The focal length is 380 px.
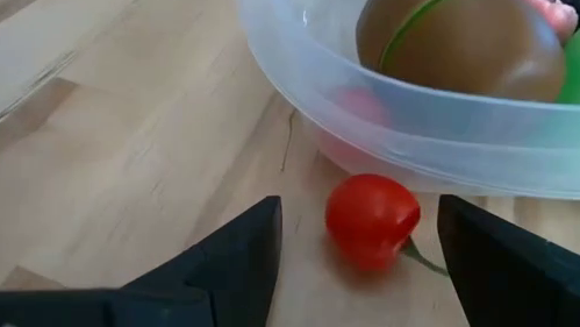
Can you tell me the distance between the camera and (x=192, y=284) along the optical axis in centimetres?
6.2

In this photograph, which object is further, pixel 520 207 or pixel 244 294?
pixel 520 207

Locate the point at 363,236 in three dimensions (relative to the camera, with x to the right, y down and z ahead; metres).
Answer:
(0.020, 0.019, 0.099)

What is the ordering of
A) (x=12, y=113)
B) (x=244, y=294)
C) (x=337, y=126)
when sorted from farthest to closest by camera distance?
(x=12, y=113), (x=337, y=126), (x=244, y=294)

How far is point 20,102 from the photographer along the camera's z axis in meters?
0.143

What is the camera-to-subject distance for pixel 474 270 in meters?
0.081

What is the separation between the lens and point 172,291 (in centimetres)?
6.0

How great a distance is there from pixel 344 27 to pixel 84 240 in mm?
130

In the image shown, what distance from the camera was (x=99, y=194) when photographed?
122 millimetres

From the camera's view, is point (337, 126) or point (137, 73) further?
point (137, 73)

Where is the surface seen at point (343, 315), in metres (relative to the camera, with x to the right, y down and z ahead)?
(0.014, 0.040, 0.100)

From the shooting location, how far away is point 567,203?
11.8cm

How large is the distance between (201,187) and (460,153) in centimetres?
7.8

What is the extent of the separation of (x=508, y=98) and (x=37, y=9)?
19.4cm

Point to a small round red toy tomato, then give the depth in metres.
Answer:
(373, 219), 0.098 metres

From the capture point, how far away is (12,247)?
11.2 cm

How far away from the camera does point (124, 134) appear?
135mm

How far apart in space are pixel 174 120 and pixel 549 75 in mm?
119
